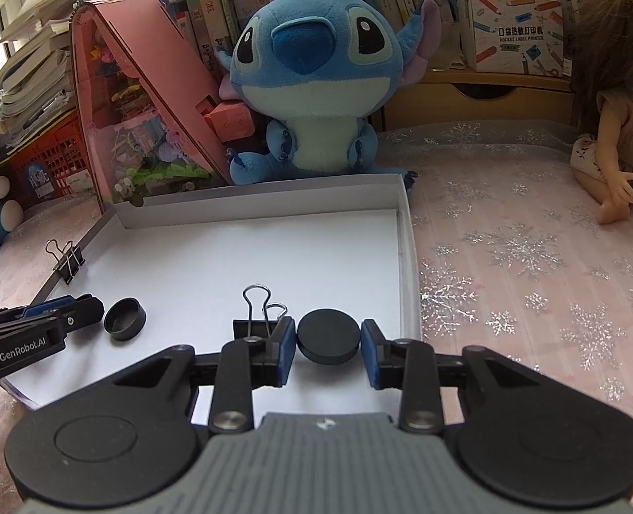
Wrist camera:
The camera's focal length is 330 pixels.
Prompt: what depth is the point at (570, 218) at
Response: 21.9 cm

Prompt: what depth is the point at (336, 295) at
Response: 20.9 cm

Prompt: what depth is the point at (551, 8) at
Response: 21.2 cm

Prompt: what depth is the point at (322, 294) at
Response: 21.1 cm

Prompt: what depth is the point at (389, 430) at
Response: 5.4 cm

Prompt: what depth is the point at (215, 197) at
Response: 28.3 cm

